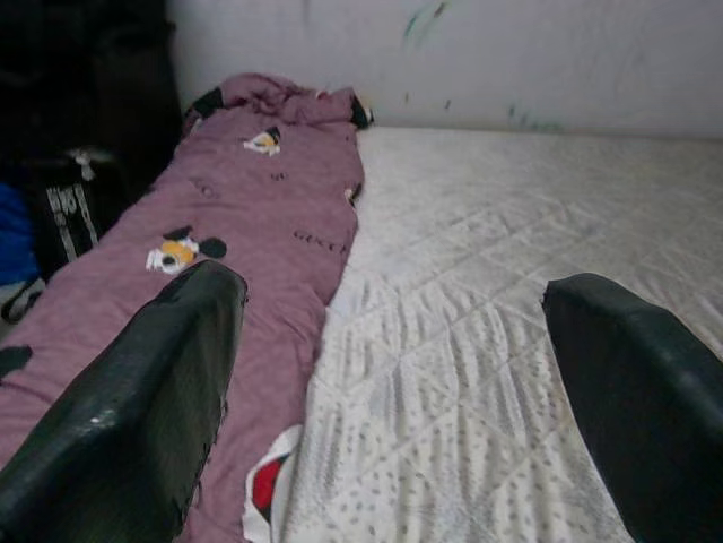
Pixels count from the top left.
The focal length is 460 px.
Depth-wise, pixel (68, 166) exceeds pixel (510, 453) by 61.3 centimeters.
